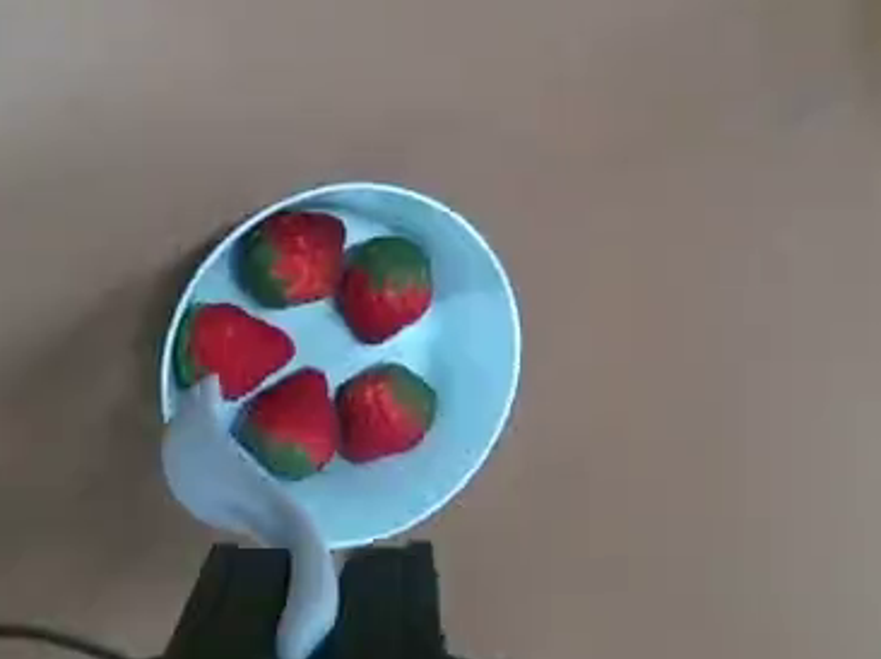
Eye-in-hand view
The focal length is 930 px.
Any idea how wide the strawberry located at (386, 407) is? Around 0.035 m
